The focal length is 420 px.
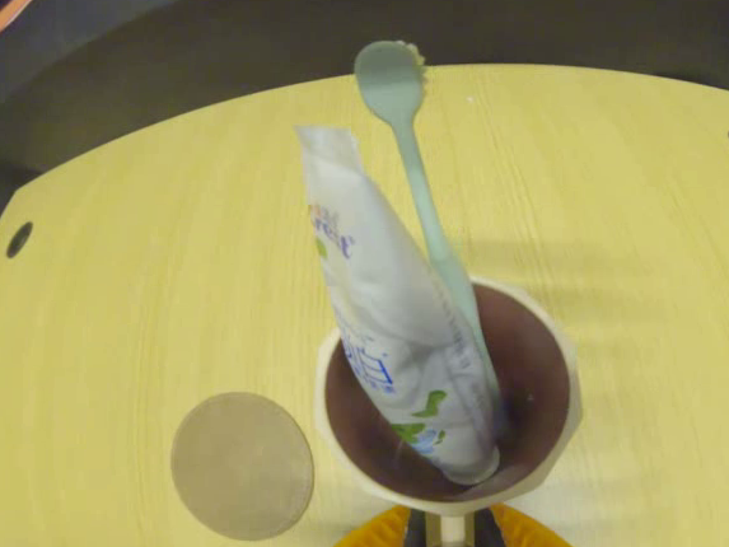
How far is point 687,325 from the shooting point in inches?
7.26

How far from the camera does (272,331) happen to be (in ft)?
0.756

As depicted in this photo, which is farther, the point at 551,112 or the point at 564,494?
the point at 551,112

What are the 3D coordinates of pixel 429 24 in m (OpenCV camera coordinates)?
(0.042, -0.275, 0.326)

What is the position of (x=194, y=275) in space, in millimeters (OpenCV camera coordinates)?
(-118, -2, 266)

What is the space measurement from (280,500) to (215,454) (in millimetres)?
47

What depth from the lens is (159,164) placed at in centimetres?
35.8

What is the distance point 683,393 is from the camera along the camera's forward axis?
16.4 cm

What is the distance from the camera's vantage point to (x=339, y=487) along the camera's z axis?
7.00 inches

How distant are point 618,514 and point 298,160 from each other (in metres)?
0.336

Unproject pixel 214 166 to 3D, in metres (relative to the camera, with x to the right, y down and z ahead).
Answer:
(-0.133, -0.107, 0.331)

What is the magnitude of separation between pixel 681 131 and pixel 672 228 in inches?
5.98

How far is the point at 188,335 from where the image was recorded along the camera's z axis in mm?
241

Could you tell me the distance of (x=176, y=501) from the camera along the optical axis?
0.608ft

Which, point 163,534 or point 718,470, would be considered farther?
point 163,534

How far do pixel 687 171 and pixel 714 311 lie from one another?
0.147m

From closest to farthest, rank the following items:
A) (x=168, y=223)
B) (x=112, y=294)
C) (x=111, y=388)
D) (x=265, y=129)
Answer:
(x=111, y=388), (x=112, y=294), (x=168, y=223), (x=265, y=129)

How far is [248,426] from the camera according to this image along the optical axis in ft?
0.663

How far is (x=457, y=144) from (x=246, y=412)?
249mm

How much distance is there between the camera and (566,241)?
0.754 feet

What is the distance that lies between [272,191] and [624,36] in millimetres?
382

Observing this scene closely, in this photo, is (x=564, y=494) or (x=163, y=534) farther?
(x=163, y=534)

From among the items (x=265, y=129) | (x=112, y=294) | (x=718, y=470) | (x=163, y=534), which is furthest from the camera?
(x=265, y=129)
